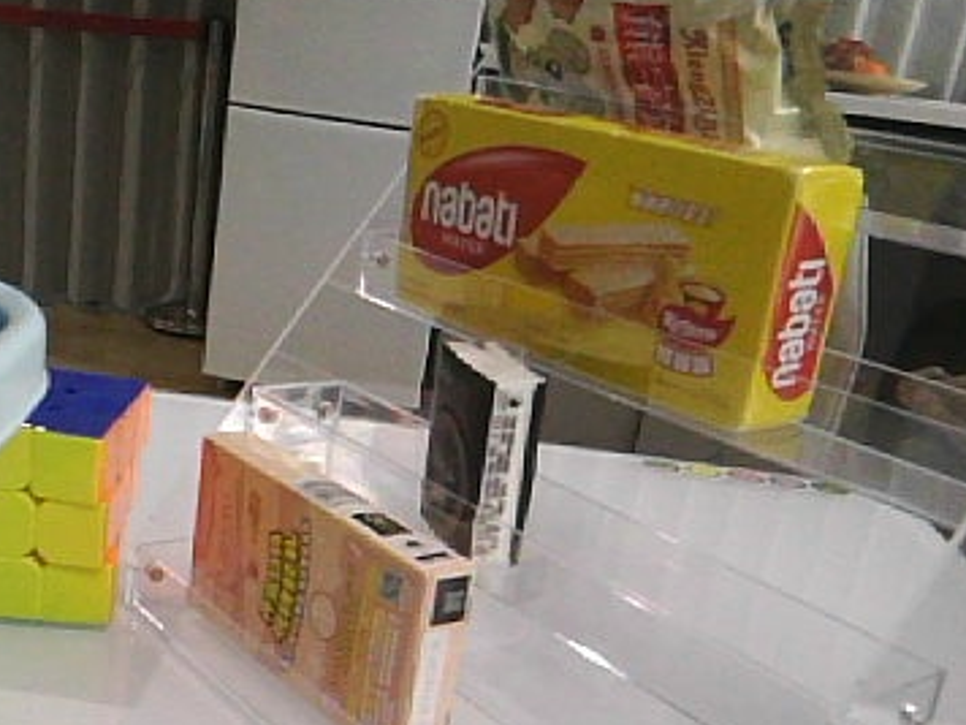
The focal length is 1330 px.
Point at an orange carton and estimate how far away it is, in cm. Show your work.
Position in the image: (663, 264)
Edge pixels: (596, 374), (643, 132)
Size in the image = √((643 − 596)² + (374 − 132)²) = 247 px
Real size ≈ 9.0 cm
Distance from the camera = focal length × real size / size in the image = 1330 × 9.0 / 247 = 48.5 cm
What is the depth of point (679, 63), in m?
0.487
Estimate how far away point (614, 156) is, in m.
0.490
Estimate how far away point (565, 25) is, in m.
0.539
